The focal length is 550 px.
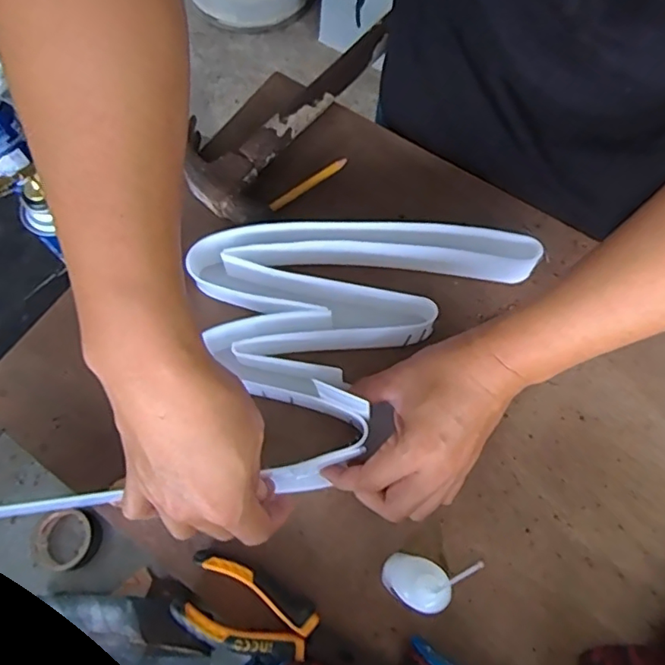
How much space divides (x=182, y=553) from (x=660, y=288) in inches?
13.97

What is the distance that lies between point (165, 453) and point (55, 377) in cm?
21.1

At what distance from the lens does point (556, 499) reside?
0.41m

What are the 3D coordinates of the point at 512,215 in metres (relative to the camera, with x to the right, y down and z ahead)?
(0.163, -0.105, 0.499)

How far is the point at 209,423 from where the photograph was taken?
29.1 centimetres

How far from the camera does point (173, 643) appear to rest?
14.57 inches

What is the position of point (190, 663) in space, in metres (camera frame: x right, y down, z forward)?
(-0.094, 0.221, 0.368)

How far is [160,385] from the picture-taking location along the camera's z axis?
27.9cm

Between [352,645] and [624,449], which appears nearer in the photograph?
[352,645]

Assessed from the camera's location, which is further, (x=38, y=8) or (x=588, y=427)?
(x=588, y=427)

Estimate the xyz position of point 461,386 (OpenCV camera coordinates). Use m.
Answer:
(0.085, 0.035, 0.364)

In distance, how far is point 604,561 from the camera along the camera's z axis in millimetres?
395

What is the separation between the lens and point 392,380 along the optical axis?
1.297 ft

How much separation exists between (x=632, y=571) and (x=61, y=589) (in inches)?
16.44

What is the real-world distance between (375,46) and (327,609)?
0.50 m

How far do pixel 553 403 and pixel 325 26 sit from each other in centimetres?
142.0

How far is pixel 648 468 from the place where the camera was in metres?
0.41

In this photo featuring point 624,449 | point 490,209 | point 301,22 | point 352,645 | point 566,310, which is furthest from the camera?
point 301,22

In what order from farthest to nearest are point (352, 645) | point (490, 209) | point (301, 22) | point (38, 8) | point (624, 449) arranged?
point (301, 22) → point (490, 209) → point (624, 449) → point (352, 645) → point (38, 8)

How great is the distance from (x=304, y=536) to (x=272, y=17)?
1536mm

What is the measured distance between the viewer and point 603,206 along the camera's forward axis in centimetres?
43.3

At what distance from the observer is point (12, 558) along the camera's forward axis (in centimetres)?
42.0
